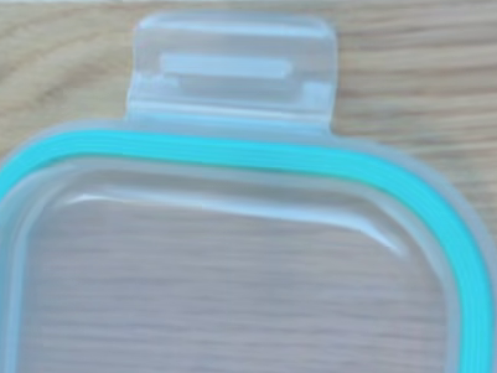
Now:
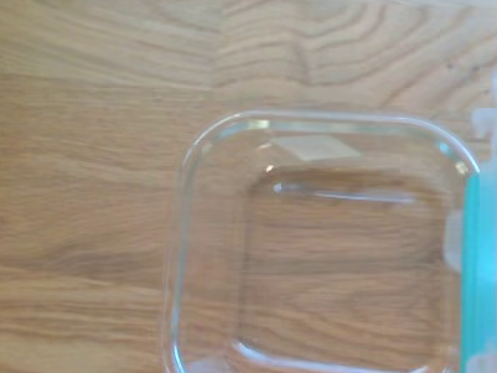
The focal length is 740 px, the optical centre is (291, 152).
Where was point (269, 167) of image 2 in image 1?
out of view
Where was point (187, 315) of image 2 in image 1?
out of view
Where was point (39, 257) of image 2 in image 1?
out of view
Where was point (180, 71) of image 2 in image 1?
out of view
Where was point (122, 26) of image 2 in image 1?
out of view
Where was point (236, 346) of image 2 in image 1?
out of view
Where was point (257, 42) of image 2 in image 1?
out of view
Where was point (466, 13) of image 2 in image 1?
out of view
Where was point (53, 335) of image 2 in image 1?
out of view
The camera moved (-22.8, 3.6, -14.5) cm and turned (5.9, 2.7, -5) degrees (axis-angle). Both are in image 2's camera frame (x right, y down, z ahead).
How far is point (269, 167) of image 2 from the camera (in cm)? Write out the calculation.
Match in image 1: out of view, so can't triangulate
Depth by eye ≈ 36.2 cm
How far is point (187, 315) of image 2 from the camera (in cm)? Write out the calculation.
Match in image 1: out of view, so can't triangulate
Depth by eye ≈ 36.0 cm
